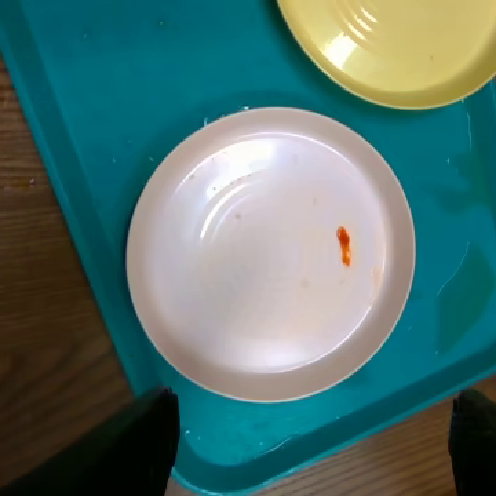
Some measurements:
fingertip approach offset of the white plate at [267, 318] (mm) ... 177
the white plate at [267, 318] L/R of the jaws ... left
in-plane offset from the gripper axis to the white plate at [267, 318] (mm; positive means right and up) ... [-30, -100]
